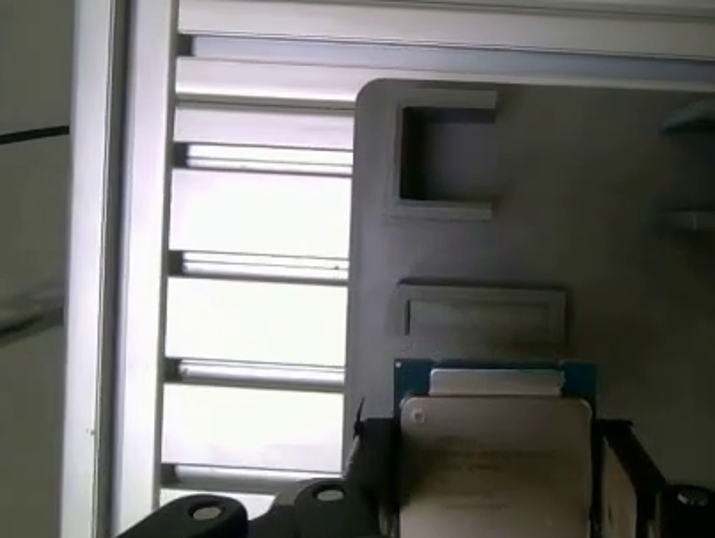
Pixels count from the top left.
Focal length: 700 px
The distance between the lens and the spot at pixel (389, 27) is 24.8 cm.
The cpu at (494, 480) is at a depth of 15.3 cm.
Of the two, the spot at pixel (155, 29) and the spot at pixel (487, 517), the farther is the spot at pixel (155, 29).
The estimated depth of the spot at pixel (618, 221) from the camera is 23.7 cm.
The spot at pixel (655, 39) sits 23.6 cm from the camera.
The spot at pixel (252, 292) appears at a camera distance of 26.4 cm.
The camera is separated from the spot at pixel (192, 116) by 26.1 cm.
